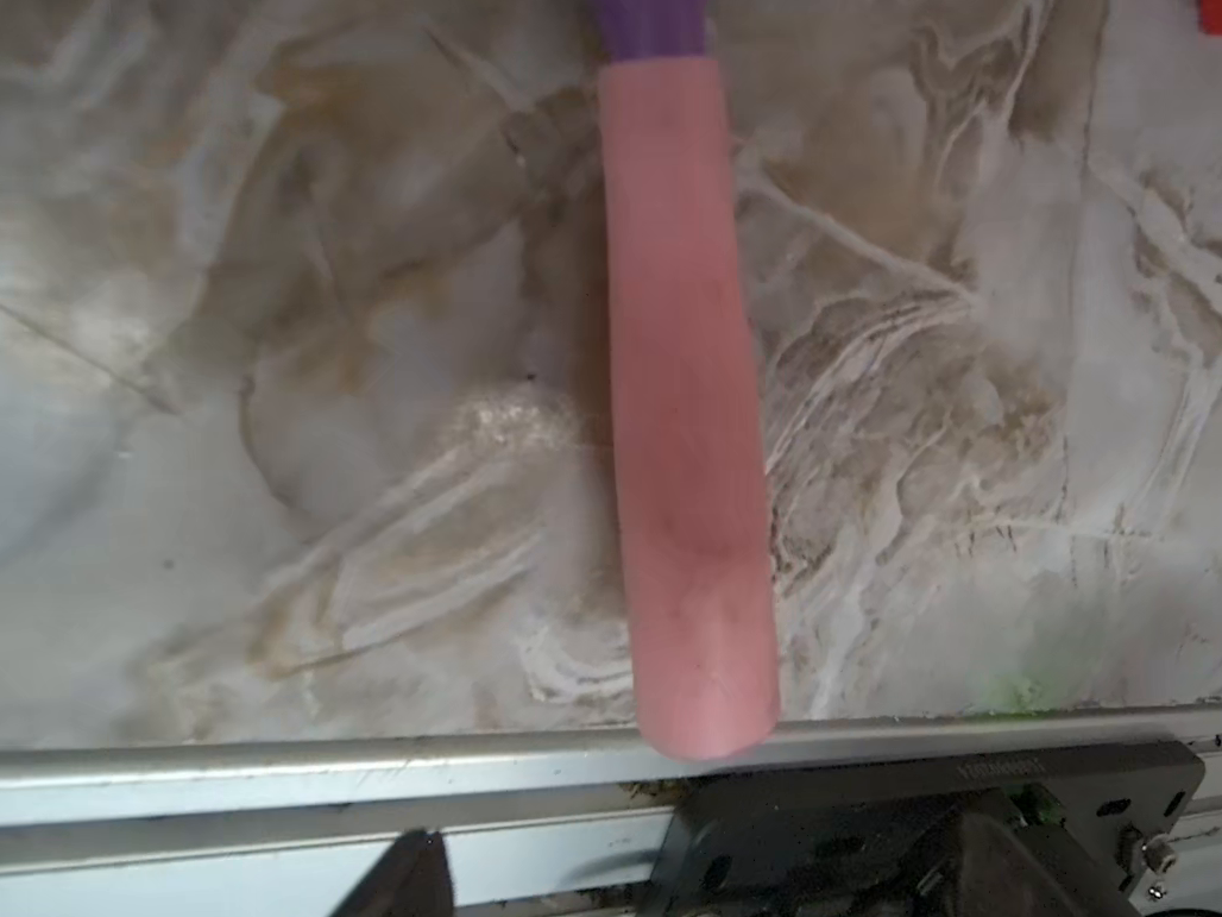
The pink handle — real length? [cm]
10 cm
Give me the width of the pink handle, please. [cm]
2 cm
